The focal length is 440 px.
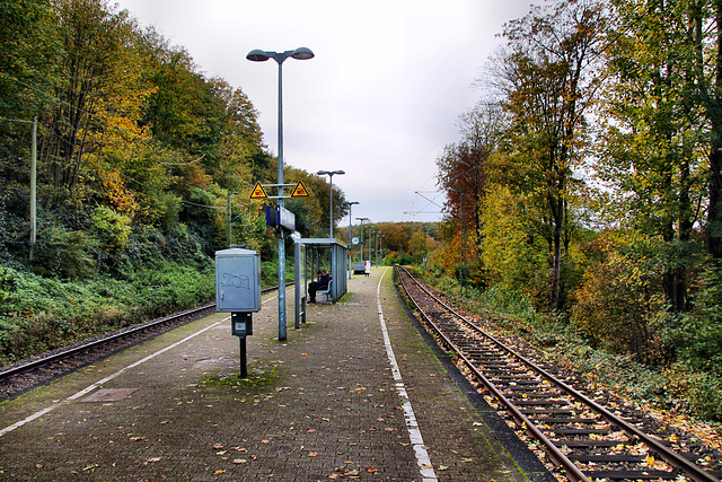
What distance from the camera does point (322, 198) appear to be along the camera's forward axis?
7625cm

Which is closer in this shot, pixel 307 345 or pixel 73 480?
pixel 73 480

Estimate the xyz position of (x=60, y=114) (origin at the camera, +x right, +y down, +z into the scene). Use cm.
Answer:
(-1217, -511, 1767)

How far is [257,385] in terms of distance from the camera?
23.7 feet

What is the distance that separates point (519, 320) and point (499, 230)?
1083 centimetres

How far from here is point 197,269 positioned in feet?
92.7

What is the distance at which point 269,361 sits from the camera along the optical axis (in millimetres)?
8914

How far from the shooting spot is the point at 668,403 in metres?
7.56

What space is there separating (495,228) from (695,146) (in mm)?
16953

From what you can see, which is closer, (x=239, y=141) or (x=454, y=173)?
(x=454, y=173)

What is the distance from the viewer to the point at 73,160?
1816cm

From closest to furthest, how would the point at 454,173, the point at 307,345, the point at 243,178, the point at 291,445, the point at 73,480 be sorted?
the point at 73,480 < the point at 291,445 < the point at 307,345 < the point at 454,173 < the point at 243,178

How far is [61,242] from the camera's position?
599 inches

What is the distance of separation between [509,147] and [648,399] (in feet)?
39.7

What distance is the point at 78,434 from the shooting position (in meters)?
5.21

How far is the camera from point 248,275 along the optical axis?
24.4 feet

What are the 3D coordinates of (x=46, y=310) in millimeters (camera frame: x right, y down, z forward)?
(-8532, 1899, 11859)

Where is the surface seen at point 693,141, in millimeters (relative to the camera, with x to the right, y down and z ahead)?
(7346, -2195, 9656)

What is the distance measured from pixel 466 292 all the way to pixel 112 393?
22.2m

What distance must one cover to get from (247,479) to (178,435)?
4.95 feet

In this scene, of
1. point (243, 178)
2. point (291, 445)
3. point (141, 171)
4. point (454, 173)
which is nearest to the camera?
point (291, 445)

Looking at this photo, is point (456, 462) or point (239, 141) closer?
point (456, 462)

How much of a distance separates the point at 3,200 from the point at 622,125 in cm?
2090
